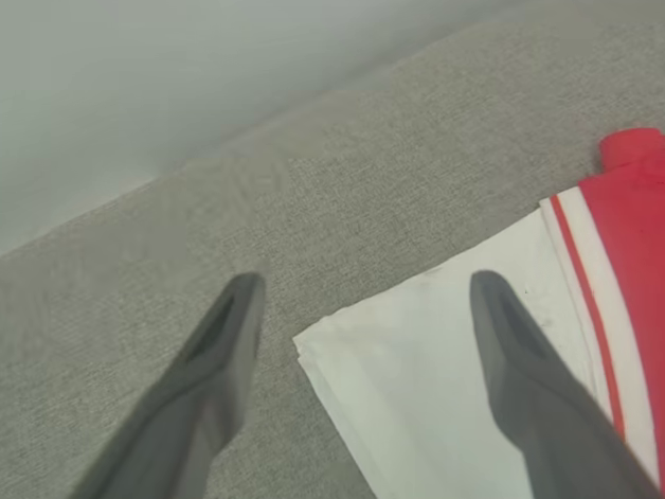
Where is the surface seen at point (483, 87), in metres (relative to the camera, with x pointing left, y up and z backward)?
(-0.080, 0.087, -0.270)

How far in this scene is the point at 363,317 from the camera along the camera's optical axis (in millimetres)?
215

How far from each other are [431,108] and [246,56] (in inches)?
8.14

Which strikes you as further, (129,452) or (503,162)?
(503,162)

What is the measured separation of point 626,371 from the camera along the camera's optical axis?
190 mm

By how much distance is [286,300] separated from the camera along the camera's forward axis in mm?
228

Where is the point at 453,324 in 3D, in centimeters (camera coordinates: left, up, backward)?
(-4.9, -3.1, -20.9)

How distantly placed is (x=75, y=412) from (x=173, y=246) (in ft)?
0.266

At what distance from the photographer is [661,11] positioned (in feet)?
0.918

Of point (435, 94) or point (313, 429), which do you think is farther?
point (435, 94)

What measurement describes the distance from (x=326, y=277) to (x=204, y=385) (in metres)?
0.152

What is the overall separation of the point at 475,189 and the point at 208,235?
0.422 ft

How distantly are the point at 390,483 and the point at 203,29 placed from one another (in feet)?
1.104

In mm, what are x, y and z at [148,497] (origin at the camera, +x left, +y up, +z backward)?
(23, -31, -66)

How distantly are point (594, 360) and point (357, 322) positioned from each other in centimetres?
9.6

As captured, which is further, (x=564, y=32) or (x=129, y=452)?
(x=564, y=32)

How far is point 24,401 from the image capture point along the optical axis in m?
0.226

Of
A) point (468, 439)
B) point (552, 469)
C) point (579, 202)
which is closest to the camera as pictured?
point (552, 469)

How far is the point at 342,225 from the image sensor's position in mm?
242

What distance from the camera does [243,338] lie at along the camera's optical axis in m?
0.090

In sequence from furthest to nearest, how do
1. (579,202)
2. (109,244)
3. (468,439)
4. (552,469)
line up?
(109,244)
(579,202)
(468,439)
(552,469)

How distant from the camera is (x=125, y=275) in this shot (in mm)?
249

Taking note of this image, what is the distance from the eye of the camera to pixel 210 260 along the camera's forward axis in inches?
9.64
